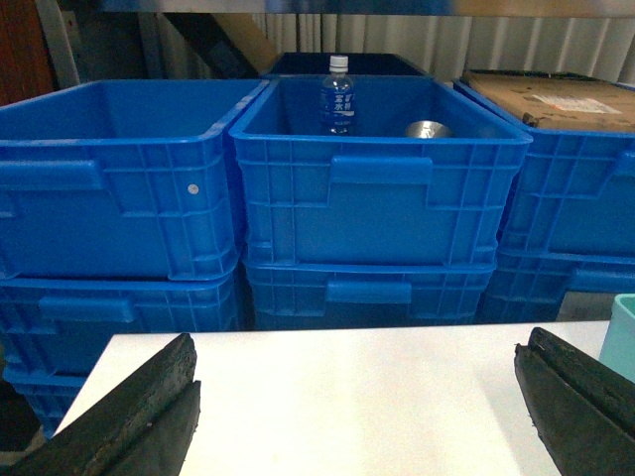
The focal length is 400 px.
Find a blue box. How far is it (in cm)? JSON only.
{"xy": [378, 195], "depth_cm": 43.4}
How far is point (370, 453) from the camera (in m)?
0.333
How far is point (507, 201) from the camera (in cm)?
50.1
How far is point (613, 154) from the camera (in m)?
0.446
